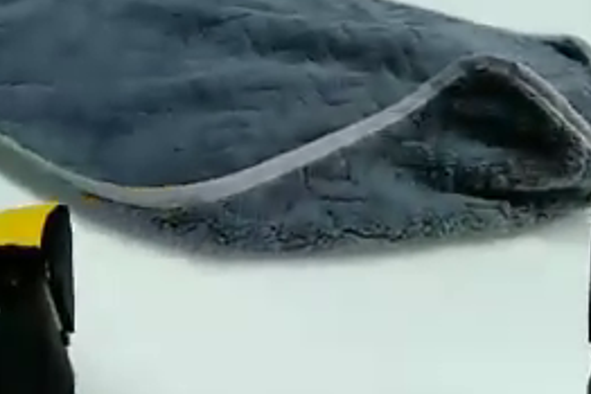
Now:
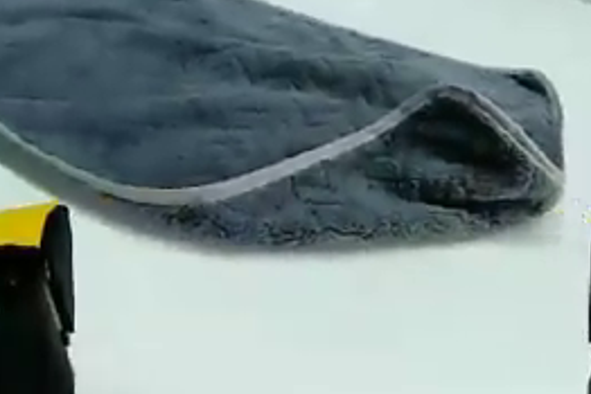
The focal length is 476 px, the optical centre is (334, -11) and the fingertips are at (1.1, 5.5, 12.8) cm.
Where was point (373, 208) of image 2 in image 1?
[401, 204]
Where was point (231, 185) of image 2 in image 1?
[234, 180]
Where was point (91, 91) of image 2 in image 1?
[80, 72]
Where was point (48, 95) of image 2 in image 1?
[31, 80]
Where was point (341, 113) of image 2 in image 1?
[363, 88]
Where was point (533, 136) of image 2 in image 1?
[582, 112]
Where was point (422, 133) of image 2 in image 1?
[458, 112]
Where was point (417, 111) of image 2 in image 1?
[450, 86]
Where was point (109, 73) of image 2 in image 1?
[102, 50]
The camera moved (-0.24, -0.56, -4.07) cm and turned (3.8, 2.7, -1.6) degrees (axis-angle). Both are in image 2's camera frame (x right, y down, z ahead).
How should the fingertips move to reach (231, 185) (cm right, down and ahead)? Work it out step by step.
Same point in image 1: (234, 180)
Lens distortion: large, but it has little effect on this depth
Without the rotation = (234, 180) rotated by (-3.8, -2.7, 1.6) degrees = (201, 217)
Shift in y = 217 - 185 = 32 px
Pixels from centre = 217 - (-11) = 228 px
Depth = (focal length * move down - pixels from centre * move ahead) / shift = (476 * (-0.56) - 228 * (-4.07)) / 32 = (-266.56 - (-927.96)) / 32 = 661.4 / 32 = 20.7 cm
Right of the camera ~ -4.9 cm
Down from the camera ~ 9.3 cm
From the fingertips = (right, down, depth) - fingertips = (-4.9, 9.3, 20.7) - (1.1, 5.5, 12.8) = (-6.0, 3.8, 7.9) cm
Between the fingers? no
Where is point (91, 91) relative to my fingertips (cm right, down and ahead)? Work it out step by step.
Same point in image 1: (80, 72)
Lens distortion: large, but it has little effect on this depth
Without the rotation = (80, 72) rotated by (-3.8, -2.7, 1.6) degrees = (44, 100)
Shift in x = 44 - 91 = -47 px
Pixels from centre = 44 - 334 = -290 px
Depth = (focal length * move right - pixels from centre * move ahead) / shift = (476 * (-0.24) - (-290) * (-4.07)) / (-47) = (-114.24 - 1180.3) / (-47) = -1294.54 / (-47) = 27.5 cm
Right of the camera ~ -15.8 cm
Down from the camera ~ 6.6 cm
From the fingertips = (right, down, depth) - fingertips = (-15.8, 6.6, 27.5) - (1.1, 5.5, 12.8) = (-16.9, 1.1, 14.7) cm
Between the fingers? no
